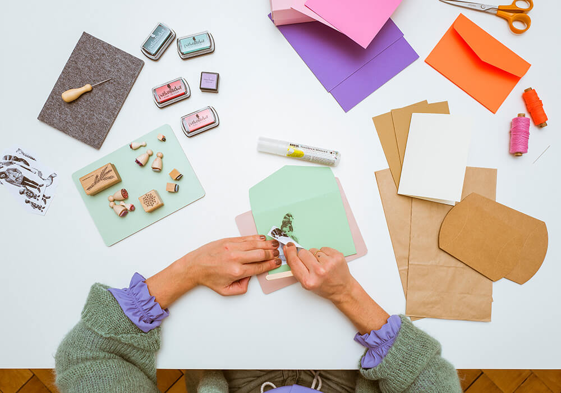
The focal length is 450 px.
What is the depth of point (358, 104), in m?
0.808
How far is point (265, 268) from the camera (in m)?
0.751
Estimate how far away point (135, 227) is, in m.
0.783
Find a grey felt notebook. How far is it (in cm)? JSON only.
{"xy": [94, 101], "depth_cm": 80.5}
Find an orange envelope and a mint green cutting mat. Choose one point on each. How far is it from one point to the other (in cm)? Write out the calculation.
Orange envelope: at (477, 63), depth ≈ 82.2 cm
Mint green cutting mat: at (141, 186), depth ≈ 79.0 cm
Gap in the image plane ≈ 64.8 cm
Depth gap = 82.2 - 79.0 = 3.2 cm
Straight-line distance = √(gap in the image plane² + depth gap²) = √(64.8² + 3.2²) = 64.9 cm
